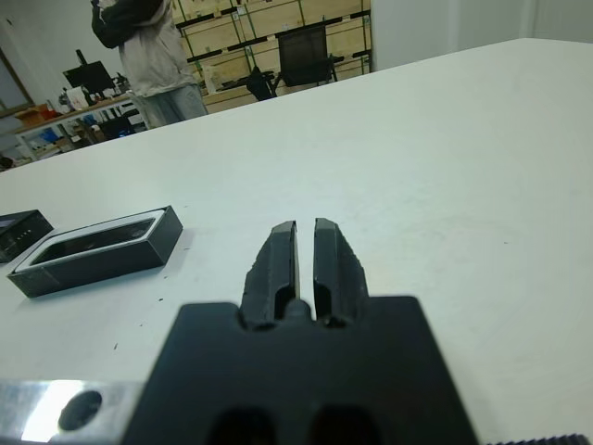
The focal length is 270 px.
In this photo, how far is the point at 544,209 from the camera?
0.531ft

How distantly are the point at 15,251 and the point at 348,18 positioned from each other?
2961 millimetres

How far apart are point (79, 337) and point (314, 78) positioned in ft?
8.581

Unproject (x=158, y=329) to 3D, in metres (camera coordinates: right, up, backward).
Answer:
(-0.076, -0.048, -0.143)

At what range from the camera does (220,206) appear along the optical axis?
253mm

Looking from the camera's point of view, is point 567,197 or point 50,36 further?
point 50,36

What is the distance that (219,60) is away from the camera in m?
2.511

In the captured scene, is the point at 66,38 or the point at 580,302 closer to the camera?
the point at 580,302

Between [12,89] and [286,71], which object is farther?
[12,89]

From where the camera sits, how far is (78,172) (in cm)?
47.8

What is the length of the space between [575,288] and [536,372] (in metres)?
0.050

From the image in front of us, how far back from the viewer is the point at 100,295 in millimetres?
177

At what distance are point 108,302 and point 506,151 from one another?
31.8 cm

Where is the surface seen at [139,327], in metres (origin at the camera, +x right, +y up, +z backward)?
(-0.089, -0.048, -0.146)

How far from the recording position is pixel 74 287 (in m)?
0.189

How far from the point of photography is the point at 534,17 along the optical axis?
78.16 inches

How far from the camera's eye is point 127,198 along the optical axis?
31.6 centimetres
